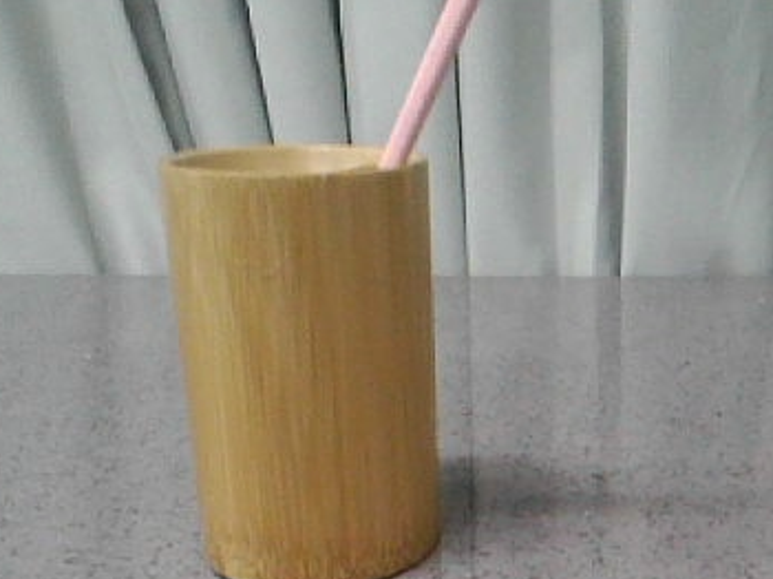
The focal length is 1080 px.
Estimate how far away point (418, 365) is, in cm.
34.5
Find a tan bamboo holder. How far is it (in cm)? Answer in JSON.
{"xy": [299, 244], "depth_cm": 30.8}
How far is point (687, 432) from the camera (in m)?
0.48
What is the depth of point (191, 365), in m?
0.34
